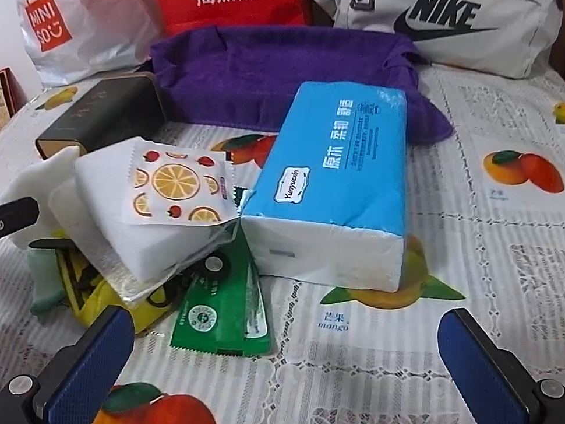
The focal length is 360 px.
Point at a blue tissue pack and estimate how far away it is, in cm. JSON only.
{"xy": [322, 216], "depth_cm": 18.0}
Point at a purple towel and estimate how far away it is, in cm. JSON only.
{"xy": [238, 76], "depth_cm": 42.5}
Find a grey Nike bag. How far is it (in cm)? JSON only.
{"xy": [475, 7], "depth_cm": 36.2}
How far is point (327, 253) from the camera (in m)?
0.193
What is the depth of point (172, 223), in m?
0.172
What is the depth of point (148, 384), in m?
0.175
